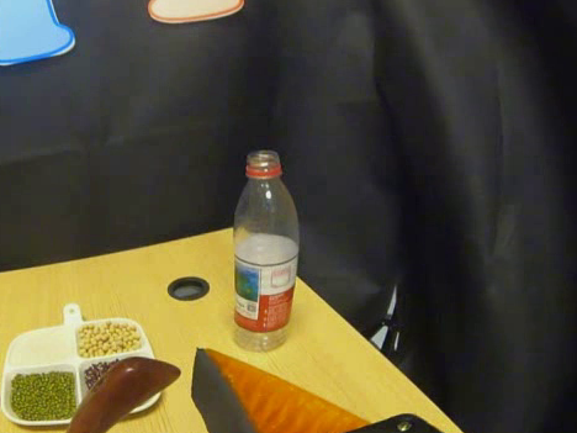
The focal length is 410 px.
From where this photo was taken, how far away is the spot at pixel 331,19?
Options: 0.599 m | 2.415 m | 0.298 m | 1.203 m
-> 0.599 m
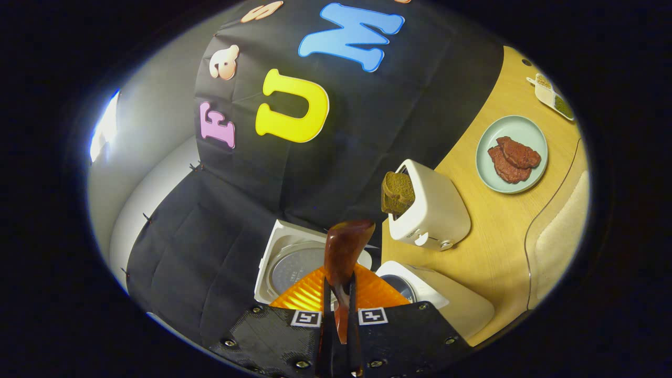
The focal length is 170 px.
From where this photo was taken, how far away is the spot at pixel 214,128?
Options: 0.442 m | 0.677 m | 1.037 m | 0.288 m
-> 0.677 m
